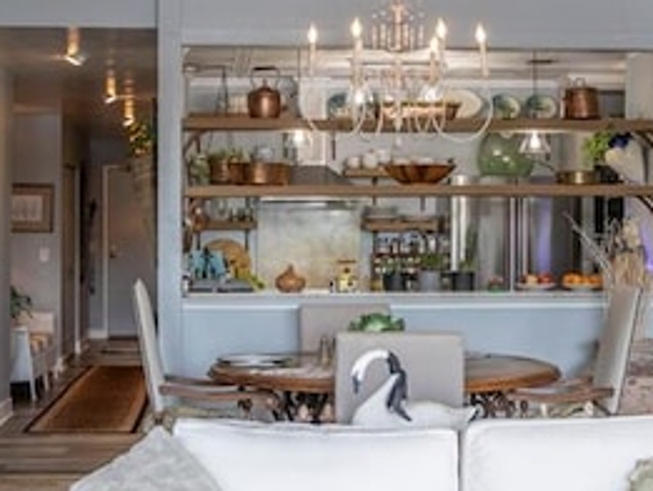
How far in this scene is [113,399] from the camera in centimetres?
1052

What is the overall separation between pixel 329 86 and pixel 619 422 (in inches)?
225

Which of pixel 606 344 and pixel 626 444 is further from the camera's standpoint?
pixel 606 344

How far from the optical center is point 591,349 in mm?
7041

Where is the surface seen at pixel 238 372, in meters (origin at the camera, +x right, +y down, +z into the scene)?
(-0.34, 0.50, 5.13)

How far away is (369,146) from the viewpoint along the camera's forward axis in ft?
28.7

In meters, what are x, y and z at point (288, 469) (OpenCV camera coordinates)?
(-0.09, 0.53, 3.06)

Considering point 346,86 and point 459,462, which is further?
point 346,86

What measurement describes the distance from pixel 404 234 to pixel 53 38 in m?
3.11

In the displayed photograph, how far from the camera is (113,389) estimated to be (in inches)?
441

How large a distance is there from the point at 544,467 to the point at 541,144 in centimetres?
583

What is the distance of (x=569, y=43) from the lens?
6.98m

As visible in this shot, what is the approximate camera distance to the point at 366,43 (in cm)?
713

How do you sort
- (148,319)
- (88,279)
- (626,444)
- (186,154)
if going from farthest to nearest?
(88,279)
(186,154)
(148,319)
(626,444)

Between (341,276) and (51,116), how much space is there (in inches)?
198

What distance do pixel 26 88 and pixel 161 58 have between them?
3658mm

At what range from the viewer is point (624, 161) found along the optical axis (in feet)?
23.5

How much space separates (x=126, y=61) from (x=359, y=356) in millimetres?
4315

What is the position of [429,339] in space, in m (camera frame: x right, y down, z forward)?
(0.37, 0.34, 4.69)

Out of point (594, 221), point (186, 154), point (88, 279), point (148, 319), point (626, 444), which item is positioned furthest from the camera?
point (88, 279)

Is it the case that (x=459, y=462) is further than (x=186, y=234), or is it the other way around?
(x=186, y=234)

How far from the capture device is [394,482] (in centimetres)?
307

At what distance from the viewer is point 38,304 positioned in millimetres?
12894
